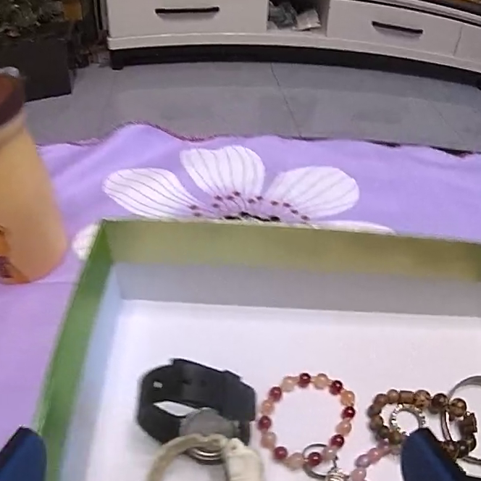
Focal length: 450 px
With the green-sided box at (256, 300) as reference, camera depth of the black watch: closer.
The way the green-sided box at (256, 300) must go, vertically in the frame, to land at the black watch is down.
